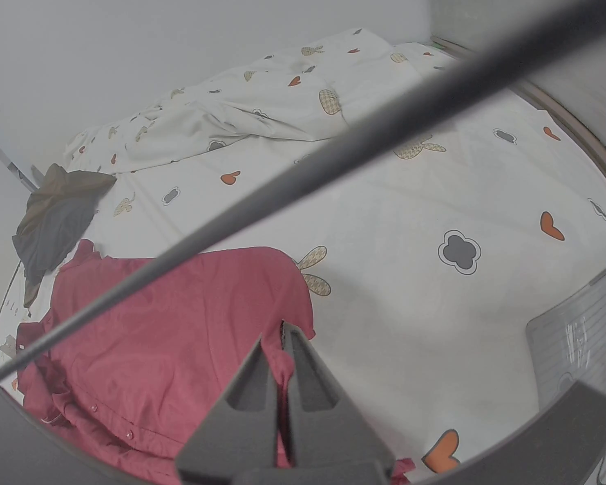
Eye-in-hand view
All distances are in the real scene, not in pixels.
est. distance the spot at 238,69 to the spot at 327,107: 21.3 in
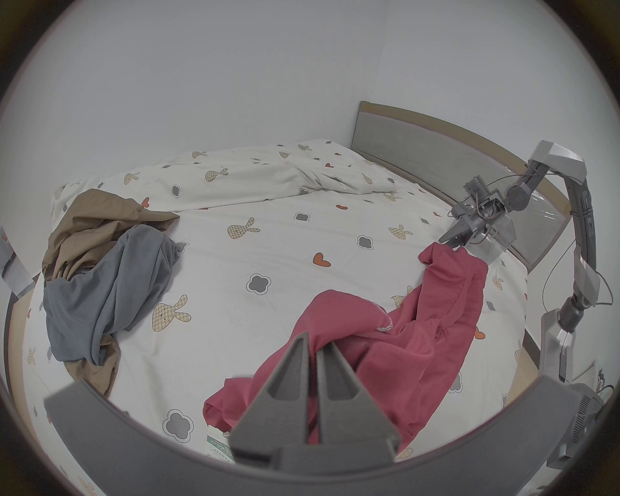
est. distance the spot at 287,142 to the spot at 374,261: 36.8 in
